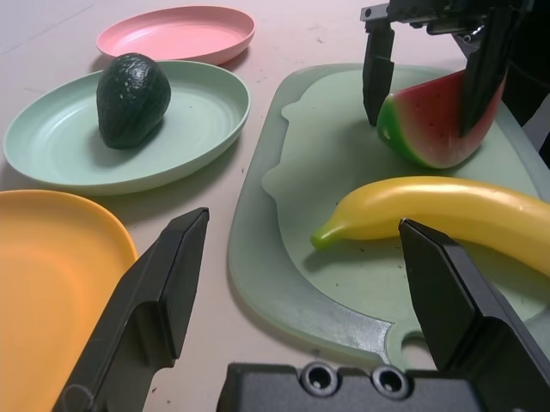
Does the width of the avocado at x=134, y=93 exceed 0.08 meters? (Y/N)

N

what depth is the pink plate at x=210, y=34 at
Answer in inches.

18.1

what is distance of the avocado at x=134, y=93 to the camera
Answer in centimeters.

26.5

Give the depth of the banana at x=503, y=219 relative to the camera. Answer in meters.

0.179

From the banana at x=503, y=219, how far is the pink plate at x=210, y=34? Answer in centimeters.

42.7

